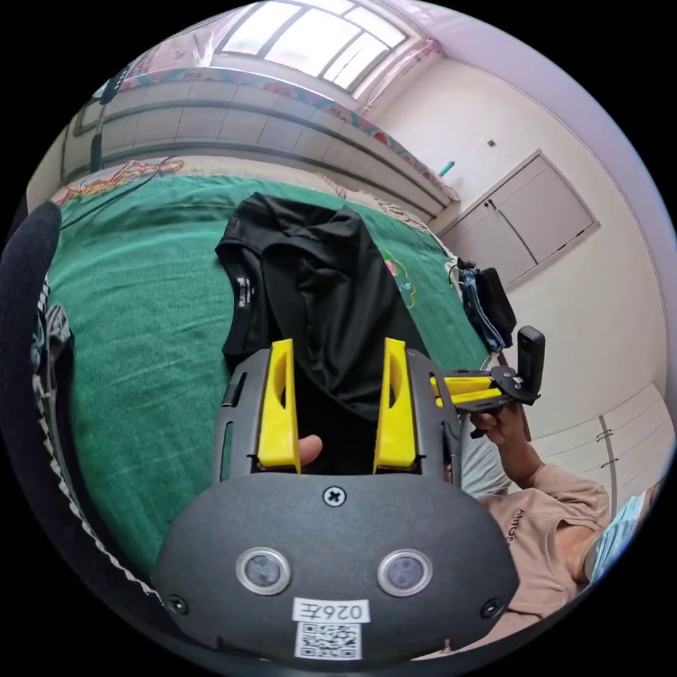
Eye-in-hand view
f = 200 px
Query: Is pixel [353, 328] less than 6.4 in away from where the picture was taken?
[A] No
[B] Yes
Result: [A] No
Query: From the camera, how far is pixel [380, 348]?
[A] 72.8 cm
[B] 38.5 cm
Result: [B] 38.5 cm
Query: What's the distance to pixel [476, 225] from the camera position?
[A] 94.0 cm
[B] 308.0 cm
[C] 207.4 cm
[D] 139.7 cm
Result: [C] 207.4 cm
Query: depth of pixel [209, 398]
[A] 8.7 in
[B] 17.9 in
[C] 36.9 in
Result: [A] 8.7 in
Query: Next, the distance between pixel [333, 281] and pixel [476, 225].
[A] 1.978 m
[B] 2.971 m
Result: [B] 2.971 m
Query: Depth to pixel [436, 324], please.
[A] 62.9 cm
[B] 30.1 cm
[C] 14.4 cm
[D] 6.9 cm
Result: [A] 62.9 cm
